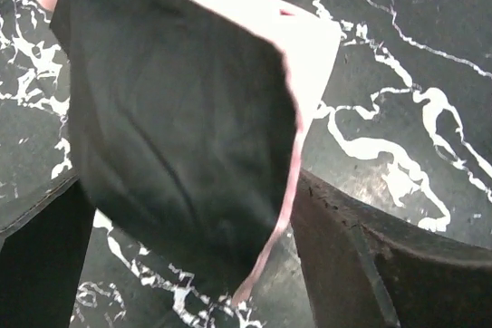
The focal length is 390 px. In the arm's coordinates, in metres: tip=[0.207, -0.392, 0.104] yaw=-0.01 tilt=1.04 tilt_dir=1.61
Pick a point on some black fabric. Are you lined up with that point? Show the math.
Black fabric: pixel (182, 115)
Where the gripper would land if lowered straight down: (189, 175)
Error right in the picture ≈ 0.005 m
Error up in the picture ≈ 0.011 m
Picture right, in the arm's axes = (cos(yaw), sin(yaw)) = (cos(-0.01), sin(-0.01)) = (1.000, -0.010)
Picture up, in the arm's axes = (-sin(yaw), cos(yaw)) = (0.010, 1.000)
Move = error right × picture right + error up × picture up = 0.005 × (1.000, -0.010) + 0.011 × (0.010, 1.000) = (0.005, 0.011) m
Goal = tip + move = (0.207, -0.392) + (0.005, 0.011) = (0.212, -0.381) m
Distance to move = √(0.005² + 0.011²) = 0.012 m
Lined up (within 0.02 m)? 0.012 < 0.02, so yes
